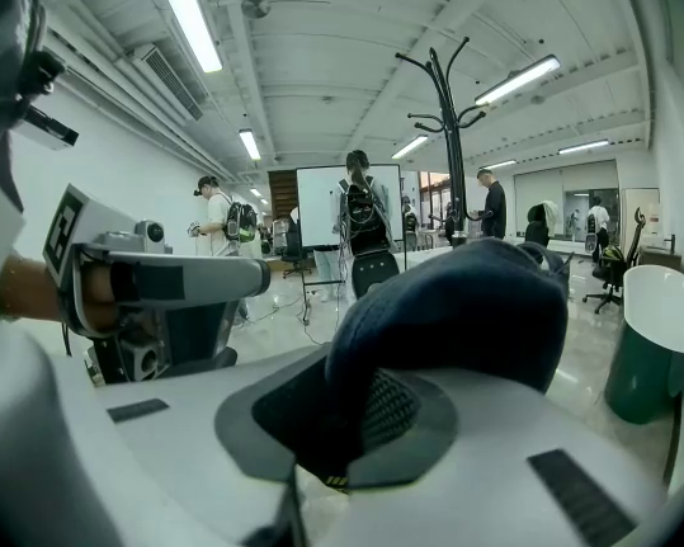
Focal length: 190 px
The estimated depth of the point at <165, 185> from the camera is 2.37 meters.
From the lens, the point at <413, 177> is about 3.95 meters away.
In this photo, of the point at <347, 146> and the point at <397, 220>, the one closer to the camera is the point at <397, 220>.
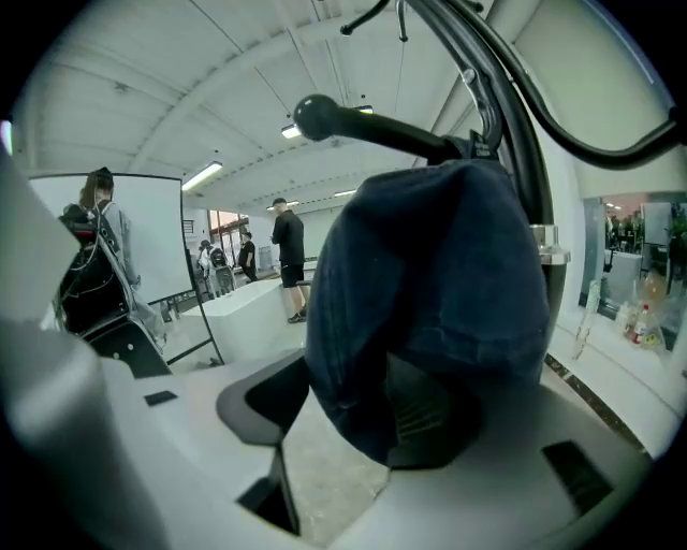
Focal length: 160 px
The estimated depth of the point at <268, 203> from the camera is 4.28 meters.
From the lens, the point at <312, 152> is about 2.53 meters away.
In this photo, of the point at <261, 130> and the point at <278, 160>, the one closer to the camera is the point at <261, 130>.
